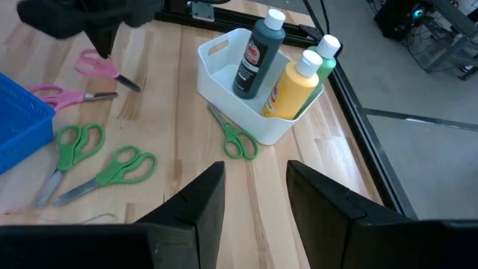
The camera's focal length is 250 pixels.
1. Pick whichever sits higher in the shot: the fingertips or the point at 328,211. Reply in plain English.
In the shot, the fingertips appear higher than the point at 328,211.
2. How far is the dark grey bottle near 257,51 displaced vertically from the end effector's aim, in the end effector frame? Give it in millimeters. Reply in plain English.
Just 43 mm up.
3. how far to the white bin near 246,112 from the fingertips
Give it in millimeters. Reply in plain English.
That's about 281 mm.
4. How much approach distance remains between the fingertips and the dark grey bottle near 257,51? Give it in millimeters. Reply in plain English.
Looks like 303 mm.
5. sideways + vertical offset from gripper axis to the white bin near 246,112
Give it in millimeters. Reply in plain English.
The gripper should go 5 mm right and 46 mm down.
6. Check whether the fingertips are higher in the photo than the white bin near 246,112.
No.
